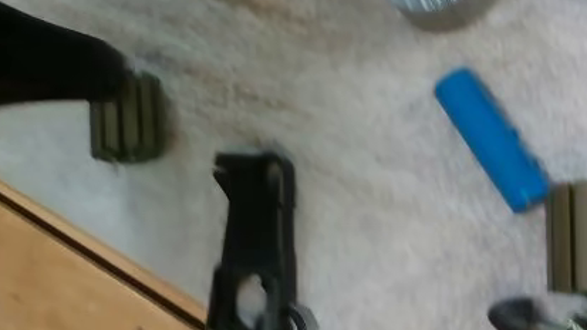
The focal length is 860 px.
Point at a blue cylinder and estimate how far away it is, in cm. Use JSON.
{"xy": [468, 104], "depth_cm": 37.3}
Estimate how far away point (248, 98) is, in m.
0.450
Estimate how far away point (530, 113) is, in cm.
37.1
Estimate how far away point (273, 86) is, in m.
0.443
